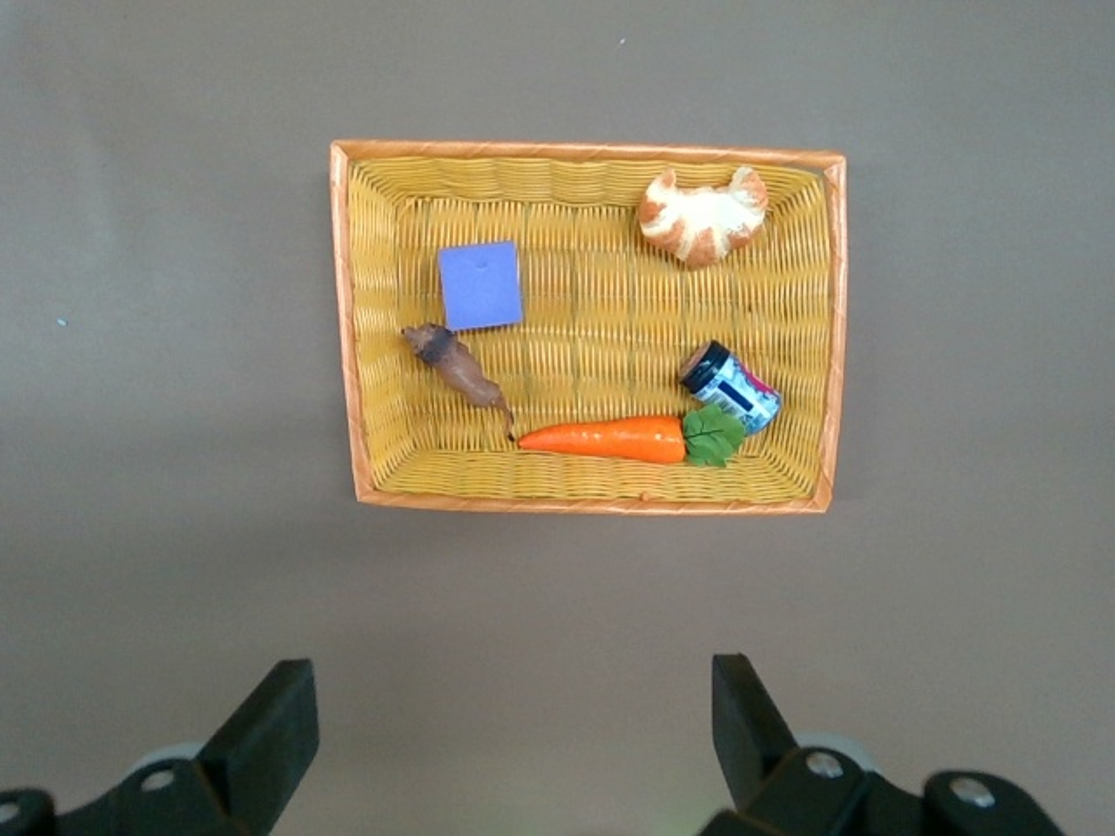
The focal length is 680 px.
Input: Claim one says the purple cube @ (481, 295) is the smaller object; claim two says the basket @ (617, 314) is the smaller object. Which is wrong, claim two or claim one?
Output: claim two
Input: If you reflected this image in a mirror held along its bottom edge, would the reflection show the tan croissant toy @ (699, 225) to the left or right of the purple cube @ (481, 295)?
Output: right
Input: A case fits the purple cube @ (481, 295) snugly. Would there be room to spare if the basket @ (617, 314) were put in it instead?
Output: no
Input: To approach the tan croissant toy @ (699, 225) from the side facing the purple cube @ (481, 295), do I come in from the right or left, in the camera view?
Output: left
